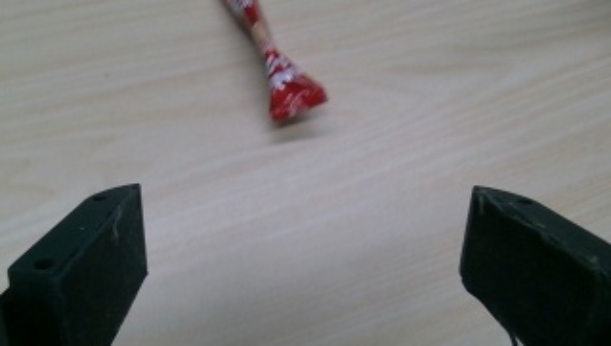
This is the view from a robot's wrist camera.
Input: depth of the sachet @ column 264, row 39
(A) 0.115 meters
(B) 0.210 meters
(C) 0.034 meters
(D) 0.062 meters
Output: B
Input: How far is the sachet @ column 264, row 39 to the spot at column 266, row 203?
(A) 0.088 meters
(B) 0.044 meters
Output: A
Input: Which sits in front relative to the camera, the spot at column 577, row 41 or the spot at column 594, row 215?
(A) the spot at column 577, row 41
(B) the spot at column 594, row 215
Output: B
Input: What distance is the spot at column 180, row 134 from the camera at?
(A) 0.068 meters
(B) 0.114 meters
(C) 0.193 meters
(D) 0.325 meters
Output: C
